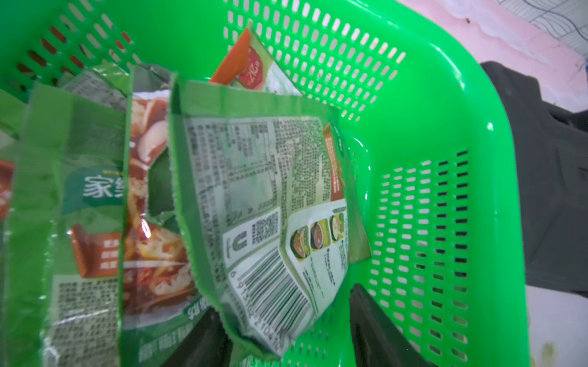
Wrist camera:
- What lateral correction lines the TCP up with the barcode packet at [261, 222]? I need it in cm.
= left: 1.4
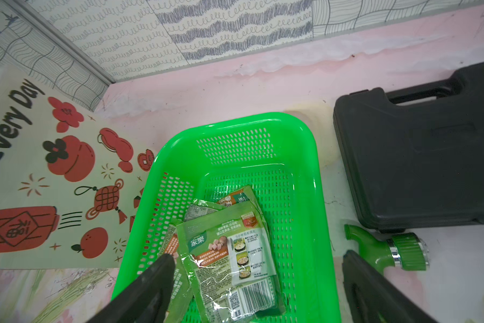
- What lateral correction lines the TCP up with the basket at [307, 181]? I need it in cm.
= right: 6.3
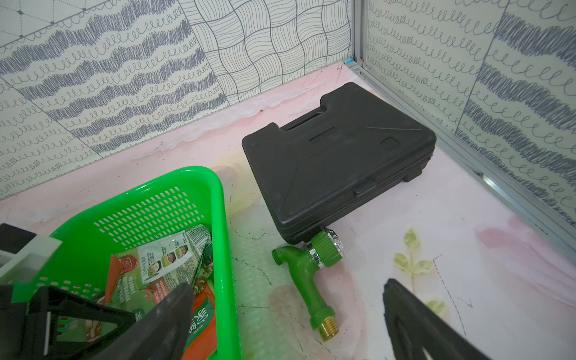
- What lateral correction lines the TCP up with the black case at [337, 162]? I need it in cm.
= right: 6.6
